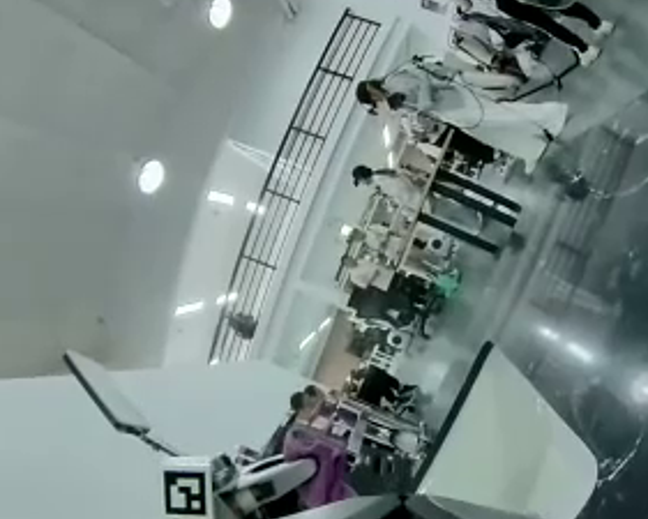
**How much farther away does pixel column 160, row 194 sit than pixel column 473, row 460, in feet?**
18.4 ft.

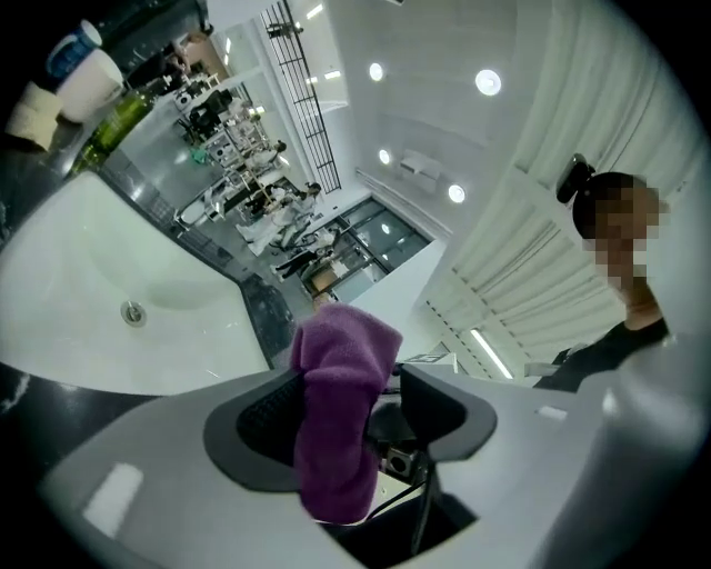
**How much farther away does pixel column 454, row 263 sit than pixel column 217, row 230, in feet?**
2.3 ft.

